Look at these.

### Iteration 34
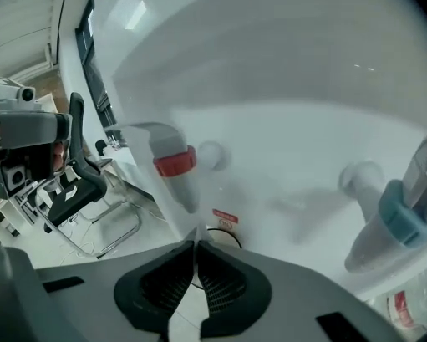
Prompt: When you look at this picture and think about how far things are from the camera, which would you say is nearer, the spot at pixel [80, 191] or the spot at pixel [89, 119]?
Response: the spot at pixel [80, 191]

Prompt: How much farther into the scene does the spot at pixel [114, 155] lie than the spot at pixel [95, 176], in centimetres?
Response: about 74 cm

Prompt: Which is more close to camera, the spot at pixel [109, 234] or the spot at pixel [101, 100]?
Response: the spot at pixel [109, 234]


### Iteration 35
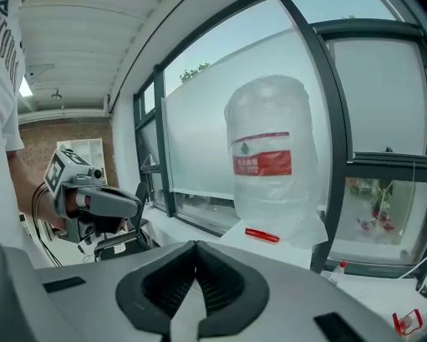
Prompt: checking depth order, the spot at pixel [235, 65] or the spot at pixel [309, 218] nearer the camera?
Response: the spot at pixel [309, 218]

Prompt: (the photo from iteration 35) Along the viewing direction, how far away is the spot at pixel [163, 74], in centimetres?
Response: about 151 cm

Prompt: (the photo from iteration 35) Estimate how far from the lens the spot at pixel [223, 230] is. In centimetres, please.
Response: about 124 cm

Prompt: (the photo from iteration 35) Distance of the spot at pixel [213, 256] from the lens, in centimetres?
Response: about 7 cm

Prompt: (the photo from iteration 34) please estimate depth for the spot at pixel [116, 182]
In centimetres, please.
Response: about 137 cm

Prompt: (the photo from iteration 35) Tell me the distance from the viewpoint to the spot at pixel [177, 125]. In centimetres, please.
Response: about 143 cm

